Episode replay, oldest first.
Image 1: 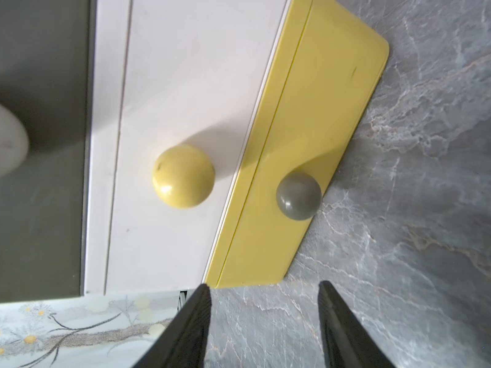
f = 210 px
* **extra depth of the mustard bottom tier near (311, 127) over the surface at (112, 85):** 3.4cm
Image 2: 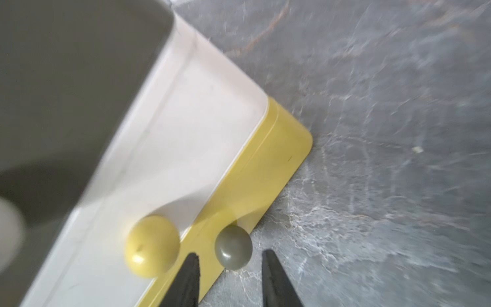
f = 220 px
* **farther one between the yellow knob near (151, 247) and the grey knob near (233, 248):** the grey knob
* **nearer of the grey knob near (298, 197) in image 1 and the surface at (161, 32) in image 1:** the surface at (161, 32) in image 1
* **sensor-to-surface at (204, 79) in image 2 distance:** 8.9cm
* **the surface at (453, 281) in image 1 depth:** 8.2cm
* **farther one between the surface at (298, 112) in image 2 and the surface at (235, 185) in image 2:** the surface at (298, 112) in image 2
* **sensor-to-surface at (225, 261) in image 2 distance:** 15.9cm
